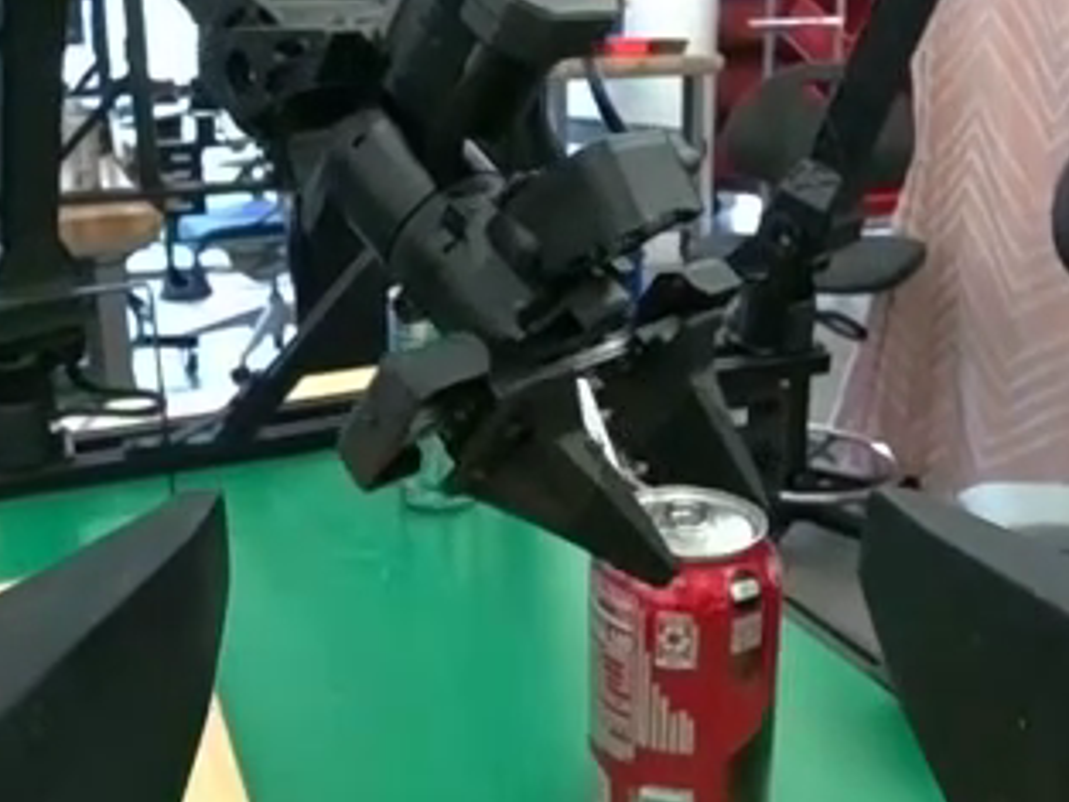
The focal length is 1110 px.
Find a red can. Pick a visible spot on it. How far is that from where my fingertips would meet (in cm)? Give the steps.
Where the fingertips would meet: at (546, 541), depth ≈ 11.0 cm
Red can: at (688, 639), depth ≈ 37.0 cm
Ahead = object depth - fingertip depth = 37.0 - 11.0 = 26.0 cm
Right of the fingertips ≈ 7.2 cm
Down from the fingertips ≈ 7.9 cm
Straight-line distance = √(ahead² + right² + down²) = √(26.0² + 7.2² + 7.9²) = 28.1 cm
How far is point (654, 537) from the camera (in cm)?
35.9
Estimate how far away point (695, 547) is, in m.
0.373
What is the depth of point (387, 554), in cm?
65.3
